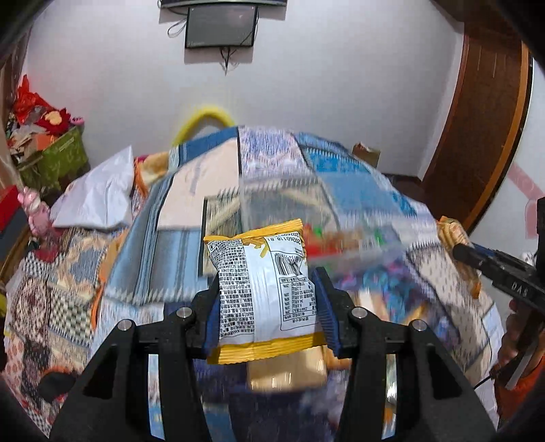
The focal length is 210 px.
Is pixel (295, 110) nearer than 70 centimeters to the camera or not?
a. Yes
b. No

b

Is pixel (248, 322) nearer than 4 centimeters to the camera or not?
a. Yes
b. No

b

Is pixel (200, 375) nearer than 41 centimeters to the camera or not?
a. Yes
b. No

a

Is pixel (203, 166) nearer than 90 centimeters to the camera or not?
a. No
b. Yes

b

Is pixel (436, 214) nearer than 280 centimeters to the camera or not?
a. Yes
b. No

a

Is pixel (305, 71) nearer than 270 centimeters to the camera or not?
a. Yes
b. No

a

